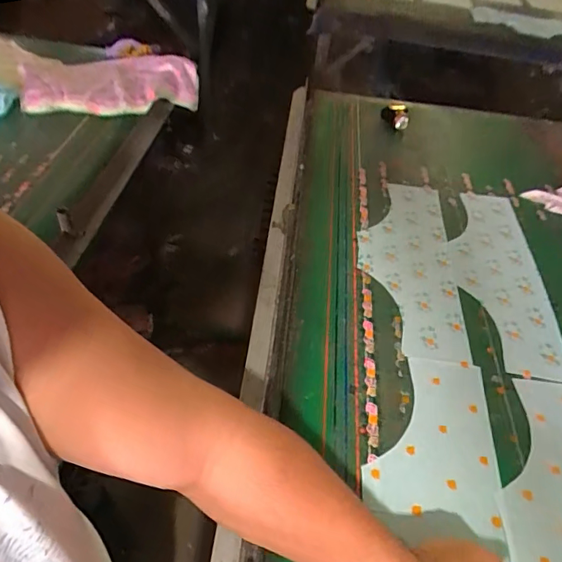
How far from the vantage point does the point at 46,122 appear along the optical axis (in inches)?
43.12

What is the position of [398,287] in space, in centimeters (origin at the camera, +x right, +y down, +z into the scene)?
(21.2, 1.2, 80.5)

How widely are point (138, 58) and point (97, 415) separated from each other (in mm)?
1294

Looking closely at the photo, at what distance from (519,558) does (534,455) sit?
0.456 feet

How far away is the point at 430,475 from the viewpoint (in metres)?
0.587

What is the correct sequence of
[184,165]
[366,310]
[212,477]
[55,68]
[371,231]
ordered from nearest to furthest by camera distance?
[212,477] → [366,310] → [371,231] → [55,68] → [184,165]

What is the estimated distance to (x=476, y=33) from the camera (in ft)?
4.447

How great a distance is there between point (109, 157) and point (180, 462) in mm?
1197

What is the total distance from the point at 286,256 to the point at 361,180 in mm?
274

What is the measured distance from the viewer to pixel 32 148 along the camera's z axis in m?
1.042

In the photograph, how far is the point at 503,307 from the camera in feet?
2.579

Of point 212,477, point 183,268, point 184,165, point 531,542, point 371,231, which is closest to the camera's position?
point 212,477

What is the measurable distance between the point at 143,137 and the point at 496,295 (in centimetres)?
100.7

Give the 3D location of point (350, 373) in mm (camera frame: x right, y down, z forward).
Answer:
(106, 141, 678)

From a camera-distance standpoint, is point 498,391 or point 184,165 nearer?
point 498,391

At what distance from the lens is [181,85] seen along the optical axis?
1.215 metres

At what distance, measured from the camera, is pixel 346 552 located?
0.377 m

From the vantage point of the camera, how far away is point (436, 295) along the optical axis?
79.5 centimetres

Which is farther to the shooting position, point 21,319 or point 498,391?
point 498,391

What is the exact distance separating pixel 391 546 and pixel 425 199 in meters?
0.716

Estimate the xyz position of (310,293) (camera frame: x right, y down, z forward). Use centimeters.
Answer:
(5.3, 2.3, 80.3)

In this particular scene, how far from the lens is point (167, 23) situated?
185.1cm

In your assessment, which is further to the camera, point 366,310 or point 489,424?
point 366,310
